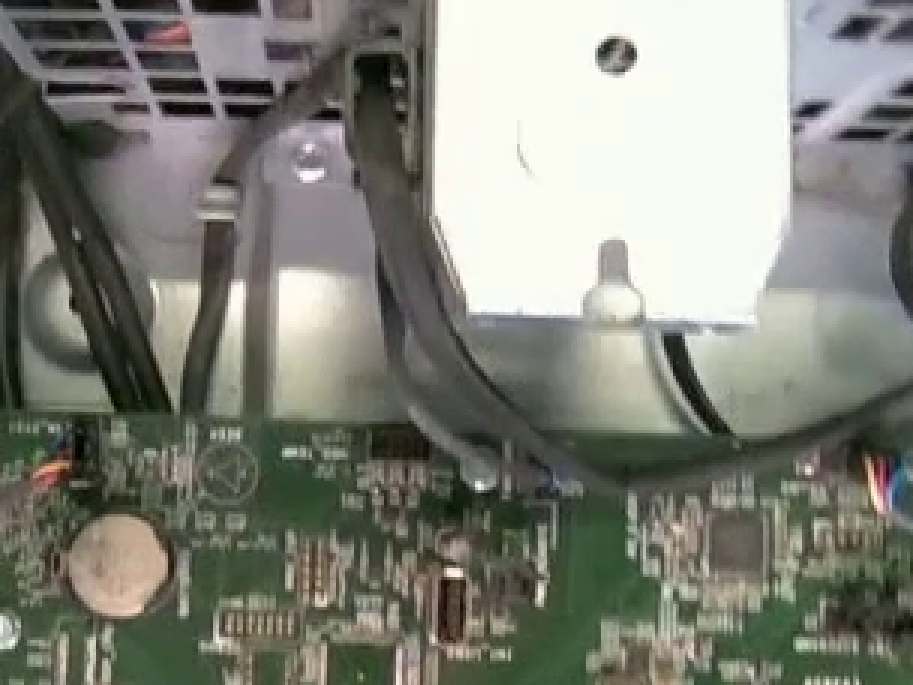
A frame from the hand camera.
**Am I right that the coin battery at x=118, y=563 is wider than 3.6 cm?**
No.

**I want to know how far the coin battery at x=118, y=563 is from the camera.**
23.3 cm.

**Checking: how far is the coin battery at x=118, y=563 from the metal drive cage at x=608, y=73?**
13.0 cm.

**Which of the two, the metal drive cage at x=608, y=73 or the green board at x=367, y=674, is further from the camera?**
The green board.

